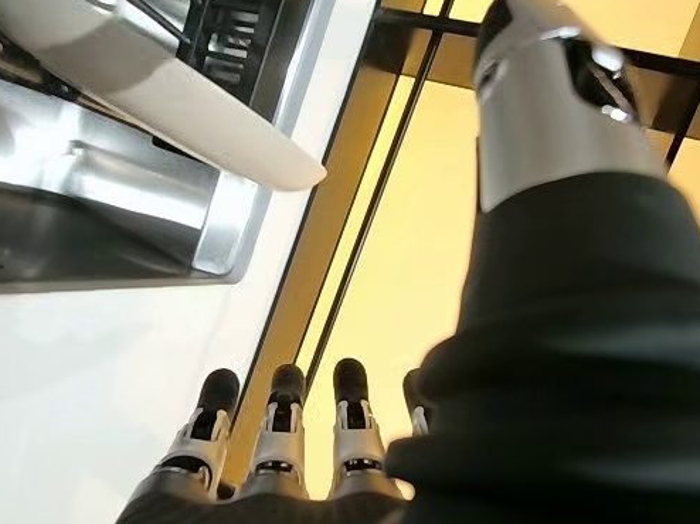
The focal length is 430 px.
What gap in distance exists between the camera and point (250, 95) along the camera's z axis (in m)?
0.33

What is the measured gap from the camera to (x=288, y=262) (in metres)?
0.45

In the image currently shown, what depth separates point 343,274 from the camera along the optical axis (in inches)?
17.30

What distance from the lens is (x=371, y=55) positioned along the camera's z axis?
0.42 m

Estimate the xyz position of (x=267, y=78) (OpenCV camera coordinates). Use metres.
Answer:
(-0.065, -0.144, 0.342)

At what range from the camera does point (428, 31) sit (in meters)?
0.41

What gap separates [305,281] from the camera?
0.45 metres

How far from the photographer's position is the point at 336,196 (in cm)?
43.6

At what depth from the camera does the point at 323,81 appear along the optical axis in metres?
0.39

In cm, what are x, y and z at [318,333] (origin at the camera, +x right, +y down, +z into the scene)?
(-3.3, 7.5, 44.9)
